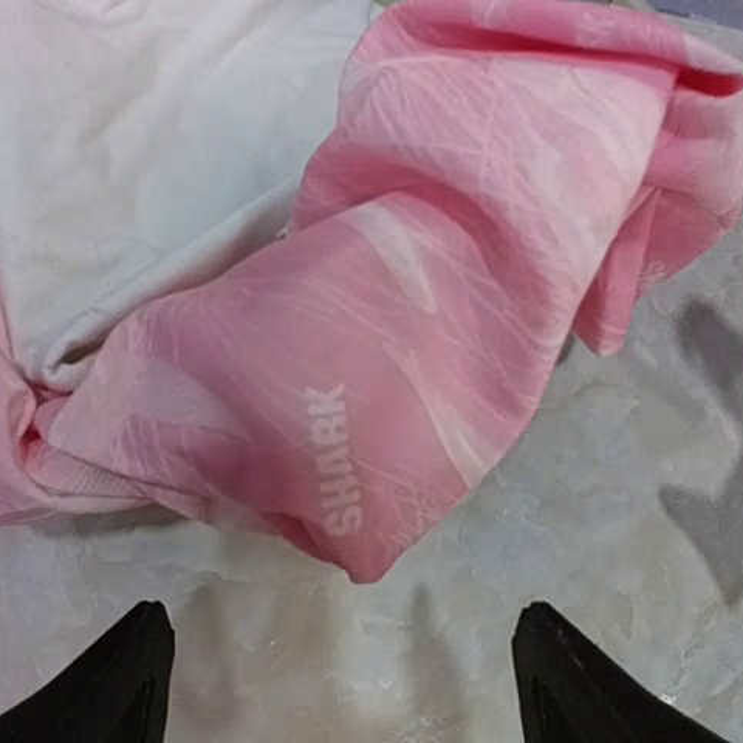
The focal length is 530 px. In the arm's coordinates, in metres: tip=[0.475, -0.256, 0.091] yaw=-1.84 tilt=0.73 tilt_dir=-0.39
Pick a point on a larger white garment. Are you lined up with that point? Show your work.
Larger white garment: pixel (140, 135)
Going straight down, the gripper lands at: (314, 581)
Gap right in the picture ≈ -0.074 m
Gap up in the picture ≈ 0.160 m
Picture right, in the arm's axes = (cos(yaw), sin(yaw)) = (cos(-1.84), sin(-1.84)) = (-0.266, -0.964)
Picture up, in the arm's axes = (-sin(yaw), cos(yaw)) = (0.964, -0.266)
Move = gap right × picture right + gap up × picture up = -0.074 × (-0.266, -0.964) + 0.160 × (0.964, -0.266) = (0.174, 0.029) m
Goal = tip + move = (0.475, -0.256) + (0.174, 0.029) = (0.649, -0.227) m
Distance to move = √(0.174² + 0.029²) = 0.176 m
Lined up (within 0.02 m)? 0.176 ≥ 0.02, so no
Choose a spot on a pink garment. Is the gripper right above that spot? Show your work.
Pink garment: pixel (533, 158)
Going straight down, the gripper lands at: (314, 581)
Gap right in the picture ≈ 0.028 m
Gap up in the picture ≈ 0.082 m
Picture right, in the arm's axes = (cos(yaw), sin(yaw)) = (cos(-1.84), sin(-1.84)) = (-0.266, -0.964)
Picture up, in the arm's axes = (-sin(yaw), cos(yaw)) = (0.964, -0.266)
Move = gap right × picture right + gap up × picture up = 0.028 × (-0.266, -0.964) + 0.082 × (0.964, -0.266) = (0.072, -0.049) m
Goal = tip + move = (0.475, -0.256) + (0.072, -0.049) = (0.547, -0.305) m
Distance to move = √(0.072² + (-0.049)²) = 0.087 m
Lined up (within 0.02 m)? 0.087 ≥ 0.02, so no
